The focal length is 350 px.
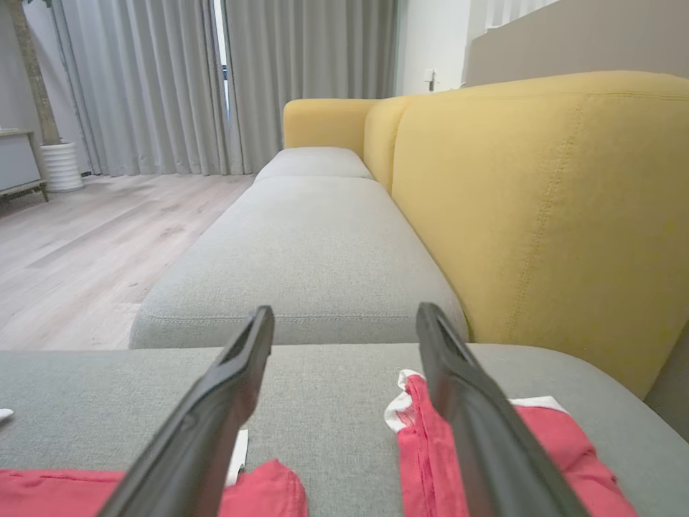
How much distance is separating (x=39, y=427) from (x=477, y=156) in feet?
2.258

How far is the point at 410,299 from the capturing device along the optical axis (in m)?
0.579

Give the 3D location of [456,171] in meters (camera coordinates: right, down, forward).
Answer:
(0.229, -0.177, 0.740)

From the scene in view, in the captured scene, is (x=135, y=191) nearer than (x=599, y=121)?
No

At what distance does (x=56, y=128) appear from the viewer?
2844 millimetres

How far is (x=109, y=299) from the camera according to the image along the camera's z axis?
1.252 m

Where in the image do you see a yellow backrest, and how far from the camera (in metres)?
[563, 201], 0.457 metres

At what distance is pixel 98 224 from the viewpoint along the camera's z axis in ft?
6.816

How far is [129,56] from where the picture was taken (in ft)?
10.518

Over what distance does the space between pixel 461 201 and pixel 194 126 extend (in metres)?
3.396

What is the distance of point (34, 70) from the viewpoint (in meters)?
2.595

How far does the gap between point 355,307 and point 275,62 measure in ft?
10.961

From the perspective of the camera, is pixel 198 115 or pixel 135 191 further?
pixel 198 115

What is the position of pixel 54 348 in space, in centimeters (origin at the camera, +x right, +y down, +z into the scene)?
(-85.0, 26.2, 98.5)

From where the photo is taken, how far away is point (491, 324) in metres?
0.568

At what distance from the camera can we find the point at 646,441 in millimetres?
300

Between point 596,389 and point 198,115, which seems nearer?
point 596,389

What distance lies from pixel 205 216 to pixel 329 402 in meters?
2.119
